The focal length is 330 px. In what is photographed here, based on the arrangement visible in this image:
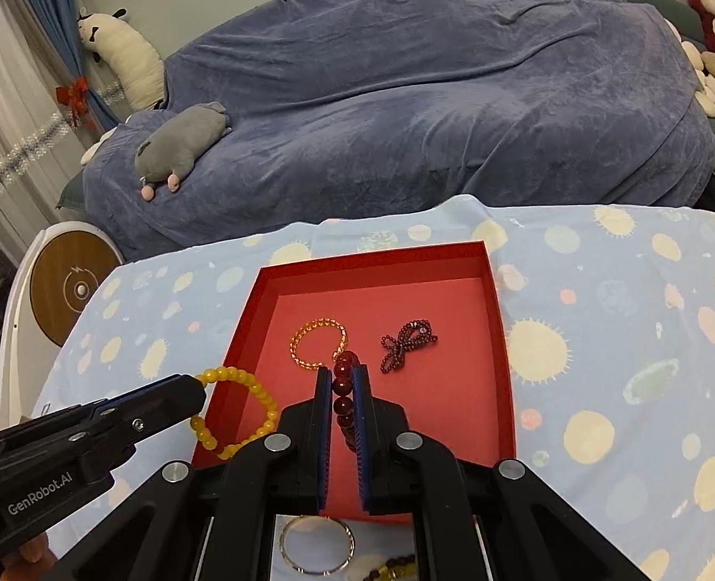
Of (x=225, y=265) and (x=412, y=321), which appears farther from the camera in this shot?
(x=225, y=265)

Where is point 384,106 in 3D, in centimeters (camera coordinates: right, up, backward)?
(8.3, 52.7, -84.6)

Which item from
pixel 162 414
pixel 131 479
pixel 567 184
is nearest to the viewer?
pixel 162 414

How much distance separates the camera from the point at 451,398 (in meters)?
0.258

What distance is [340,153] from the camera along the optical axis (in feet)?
2.625

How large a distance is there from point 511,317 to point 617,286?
0.449 feet

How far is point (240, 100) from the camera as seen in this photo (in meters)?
1.170

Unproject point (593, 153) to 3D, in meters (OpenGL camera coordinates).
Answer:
(0.607, 0.351, -0.634)

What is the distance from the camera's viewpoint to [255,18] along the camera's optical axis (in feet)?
3.247

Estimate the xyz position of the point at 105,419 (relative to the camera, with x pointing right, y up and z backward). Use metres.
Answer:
(-0.091, -0.046, -0.087)

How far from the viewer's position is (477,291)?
1.054 ft

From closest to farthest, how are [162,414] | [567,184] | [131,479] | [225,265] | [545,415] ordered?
[162,414], [545,415], [131,479], [225,265], [567,184]

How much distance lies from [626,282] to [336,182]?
2.329 ft

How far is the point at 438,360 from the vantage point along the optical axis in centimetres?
28.5

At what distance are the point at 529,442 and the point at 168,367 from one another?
1.333ft

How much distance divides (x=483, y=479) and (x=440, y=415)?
0.628ft

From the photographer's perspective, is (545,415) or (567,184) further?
(567,184)

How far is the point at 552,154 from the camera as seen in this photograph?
67.5 cm

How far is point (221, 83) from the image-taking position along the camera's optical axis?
1.160m

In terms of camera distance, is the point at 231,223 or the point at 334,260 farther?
the point at 231,223

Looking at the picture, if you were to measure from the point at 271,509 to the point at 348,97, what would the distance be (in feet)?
3.966

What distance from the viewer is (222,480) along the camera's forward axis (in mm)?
68

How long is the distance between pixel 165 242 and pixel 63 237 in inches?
16.53
